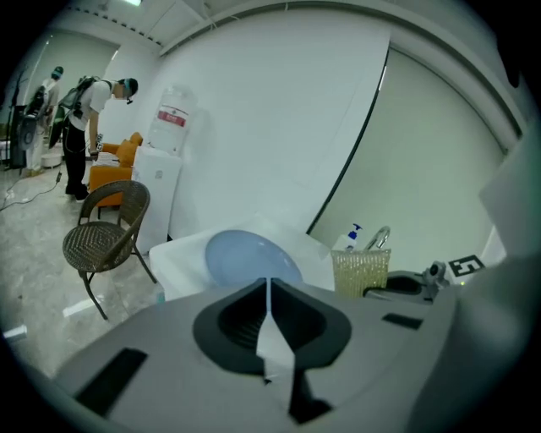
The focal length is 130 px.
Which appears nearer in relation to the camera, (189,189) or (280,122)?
(280,122)

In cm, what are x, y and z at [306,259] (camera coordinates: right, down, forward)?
(14.4, 17.1, 48.2)

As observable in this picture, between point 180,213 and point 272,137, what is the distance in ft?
2.929

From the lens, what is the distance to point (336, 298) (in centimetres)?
6.2

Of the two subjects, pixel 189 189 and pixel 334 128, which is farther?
pixel 189 189

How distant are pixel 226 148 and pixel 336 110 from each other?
0.621m

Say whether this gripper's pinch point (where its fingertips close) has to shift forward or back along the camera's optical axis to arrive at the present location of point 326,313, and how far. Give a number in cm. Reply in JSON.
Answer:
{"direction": "back", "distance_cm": 5.9}

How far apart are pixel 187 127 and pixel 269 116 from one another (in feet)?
2.099

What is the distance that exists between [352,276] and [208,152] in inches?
36.64

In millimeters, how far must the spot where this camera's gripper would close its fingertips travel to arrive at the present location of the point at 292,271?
253

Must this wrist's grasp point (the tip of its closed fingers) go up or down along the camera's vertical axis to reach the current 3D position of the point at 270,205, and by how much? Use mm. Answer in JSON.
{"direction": "up", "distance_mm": 108}

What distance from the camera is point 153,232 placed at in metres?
0.855

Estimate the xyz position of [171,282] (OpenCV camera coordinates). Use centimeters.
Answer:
(-15.9, 10.8, 16.1)

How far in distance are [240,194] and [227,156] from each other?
9.86 inches

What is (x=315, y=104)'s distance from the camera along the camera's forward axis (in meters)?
0.483

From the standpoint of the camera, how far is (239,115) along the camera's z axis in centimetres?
63.0

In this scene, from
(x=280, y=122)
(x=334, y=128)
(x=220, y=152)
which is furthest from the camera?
(x=220, y=152)

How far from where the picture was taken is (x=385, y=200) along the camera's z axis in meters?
0.554

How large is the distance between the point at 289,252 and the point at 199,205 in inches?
27.31

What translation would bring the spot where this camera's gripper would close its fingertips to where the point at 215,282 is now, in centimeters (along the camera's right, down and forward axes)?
(-10.4, 6.5, 9.1)

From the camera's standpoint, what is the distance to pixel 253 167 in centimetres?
63.9

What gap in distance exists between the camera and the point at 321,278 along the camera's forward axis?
1.340ft

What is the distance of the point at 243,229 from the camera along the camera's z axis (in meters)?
0.452

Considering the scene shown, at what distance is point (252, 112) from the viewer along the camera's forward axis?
601mm

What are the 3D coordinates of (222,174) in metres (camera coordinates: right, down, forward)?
(-0.282, -0.247, 0.713)

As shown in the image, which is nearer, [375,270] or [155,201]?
[375,270]

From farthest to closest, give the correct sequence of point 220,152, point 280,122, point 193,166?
point 193,166 → point 220,152 → point 280,122
